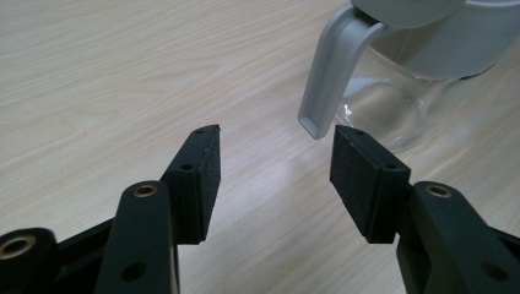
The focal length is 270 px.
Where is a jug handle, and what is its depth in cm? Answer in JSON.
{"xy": [351, 31], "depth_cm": 12.1}
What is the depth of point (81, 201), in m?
0.160
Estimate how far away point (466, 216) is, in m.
0.063
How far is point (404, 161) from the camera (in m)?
0.183
